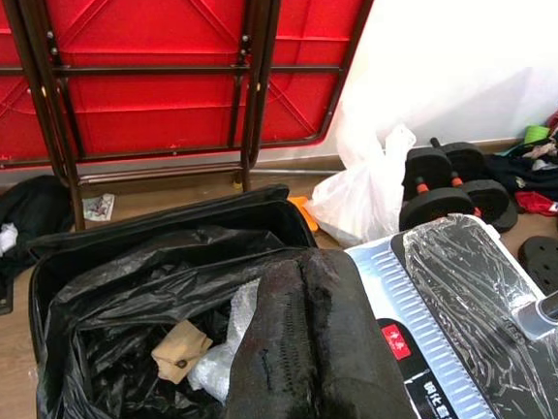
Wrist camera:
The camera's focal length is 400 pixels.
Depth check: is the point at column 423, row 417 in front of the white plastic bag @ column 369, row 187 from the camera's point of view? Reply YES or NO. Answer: YES
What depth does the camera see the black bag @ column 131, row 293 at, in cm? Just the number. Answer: 60.1
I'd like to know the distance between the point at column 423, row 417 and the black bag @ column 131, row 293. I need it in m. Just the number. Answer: 0.446
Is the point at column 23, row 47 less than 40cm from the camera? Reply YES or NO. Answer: NO
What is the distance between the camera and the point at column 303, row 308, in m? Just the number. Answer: 0.075
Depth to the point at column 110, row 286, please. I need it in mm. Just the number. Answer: 599
